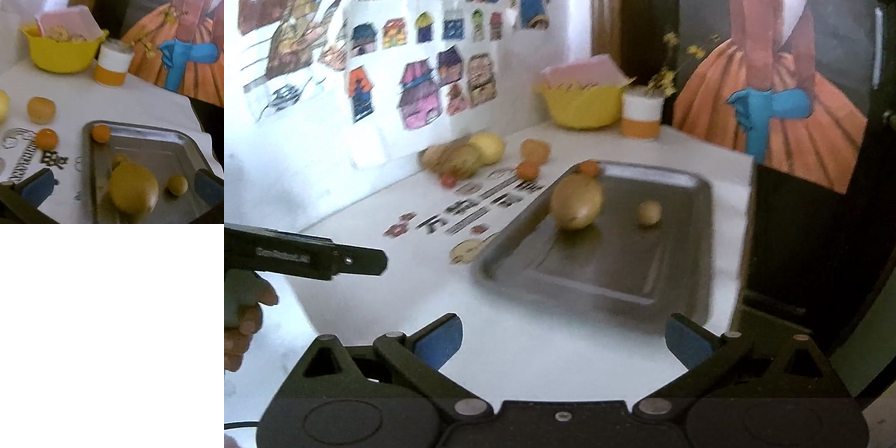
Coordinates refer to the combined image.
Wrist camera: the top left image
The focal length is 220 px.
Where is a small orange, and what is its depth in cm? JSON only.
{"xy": [100, 133], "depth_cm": 33.6}
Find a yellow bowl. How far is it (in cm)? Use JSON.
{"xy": [63, 54], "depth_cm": 45.8}
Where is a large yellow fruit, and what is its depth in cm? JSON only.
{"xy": [133, 188], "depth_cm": 22.5}
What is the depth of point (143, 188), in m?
0.226
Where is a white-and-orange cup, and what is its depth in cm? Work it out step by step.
Location: (112, 65)
Edges: (104, 85), (120, 40)
Span in pixels = √((120 - 104)² + (85 - 40)²) = 48 px
Physical span ≈ 11.6 cm
Distance from the camera = focal length × physical span / span in pixels = 220 × 11.6 / 48 = 53.2 cm
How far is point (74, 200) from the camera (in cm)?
23.8
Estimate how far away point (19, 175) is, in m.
0.239
